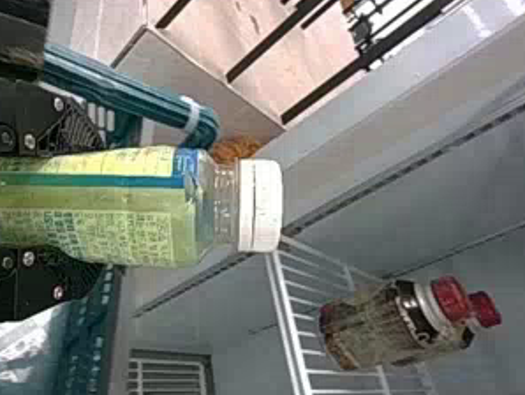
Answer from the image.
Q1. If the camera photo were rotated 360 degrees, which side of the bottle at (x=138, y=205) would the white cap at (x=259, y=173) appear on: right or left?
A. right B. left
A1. A. right

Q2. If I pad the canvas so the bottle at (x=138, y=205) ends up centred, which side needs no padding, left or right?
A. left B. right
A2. B. right

